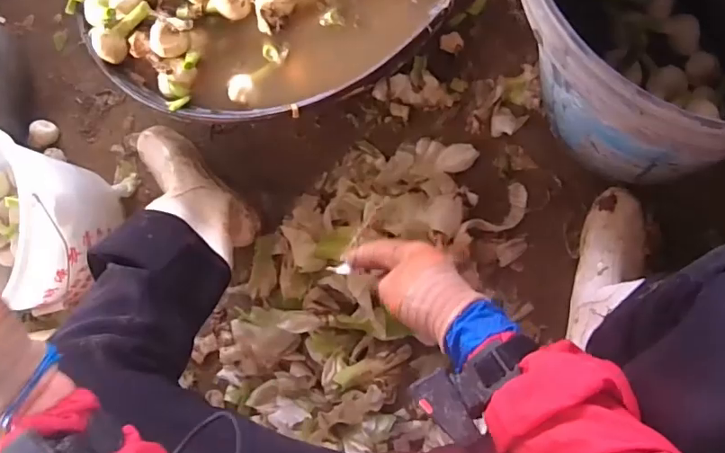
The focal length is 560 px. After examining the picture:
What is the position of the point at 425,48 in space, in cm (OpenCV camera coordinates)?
(8.8, -23.6, 72.1)

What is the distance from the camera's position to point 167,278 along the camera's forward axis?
1.790ft

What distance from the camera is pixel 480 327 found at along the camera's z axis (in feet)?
1.406

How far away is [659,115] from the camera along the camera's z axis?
34.5cm

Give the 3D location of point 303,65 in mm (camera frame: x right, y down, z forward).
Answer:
(-64, -179, 602)

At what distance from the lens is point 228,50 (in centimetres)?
62.3

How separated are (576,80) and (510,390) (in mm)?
226

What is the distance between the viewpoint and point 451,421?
418 millimetres

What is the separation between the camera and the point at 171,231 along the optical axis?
60.9 centimetres

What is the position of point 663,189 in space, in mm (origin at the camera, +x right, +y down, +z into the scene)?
(381, -31, 630)

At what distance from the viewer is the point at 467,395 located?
16.62 inches

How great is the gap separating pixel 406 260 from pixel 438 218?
20.5 cm

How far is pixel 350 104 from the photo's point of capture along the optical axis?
2.486 ft

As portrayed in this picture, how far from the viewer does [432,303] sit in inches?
17.60
